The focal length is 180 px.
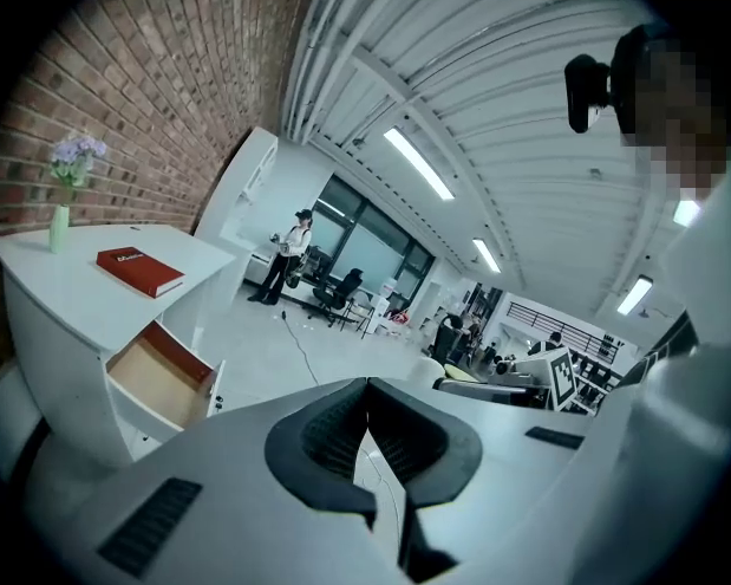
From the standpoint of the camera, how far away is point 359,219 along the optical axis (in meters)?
3.856

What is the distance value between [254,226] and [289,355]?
224.9cm

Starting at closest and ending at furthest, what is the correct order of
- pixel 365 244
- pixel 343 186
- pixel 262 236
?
pixel 262 236 < pixel 343 186 < pixel 365 244

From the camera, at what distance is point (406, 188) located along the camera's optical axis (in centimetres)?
321.9

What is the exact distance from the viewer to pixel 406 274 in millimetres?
4872

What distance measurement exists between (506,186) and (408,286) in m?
3.499

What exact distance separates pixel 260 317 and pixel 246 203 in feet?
5.198

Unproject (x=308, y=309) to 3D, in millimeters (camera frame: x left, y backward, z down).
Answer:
(1145, -3505, 335)

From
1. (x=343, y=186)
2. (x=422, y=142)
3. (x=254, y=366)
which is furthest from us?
(x=343, y=186)

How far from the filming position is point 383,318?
4.492 meters

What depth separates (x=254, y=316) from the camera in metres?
2.126

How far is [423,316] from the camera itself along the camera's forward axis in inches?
186.36

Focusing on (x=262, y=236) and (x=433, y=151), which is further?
(x=262, y=236)

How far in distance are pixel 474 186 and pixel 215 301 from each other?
3.480m

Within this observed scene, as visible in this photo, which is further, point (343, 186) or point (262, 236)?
point (343, 186)

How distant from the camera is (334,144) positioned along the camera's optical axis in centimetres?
271.3

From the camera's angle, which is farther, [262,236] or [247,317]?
[262,236]

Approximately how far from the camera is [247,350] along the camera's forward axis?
1.489 m

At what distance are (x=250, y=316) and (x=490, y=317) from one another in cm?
607.7

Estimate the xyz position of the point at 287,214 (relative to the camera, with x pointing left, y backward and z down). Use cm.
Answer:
(137.1, -285.0, -137.4)

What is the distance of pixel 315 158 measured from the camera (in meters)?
2.732

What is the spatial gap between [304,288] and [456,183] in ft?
10.638

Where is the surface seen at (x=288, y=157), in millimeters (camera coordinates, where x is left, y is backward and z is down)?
(1329, -2517, -2337)
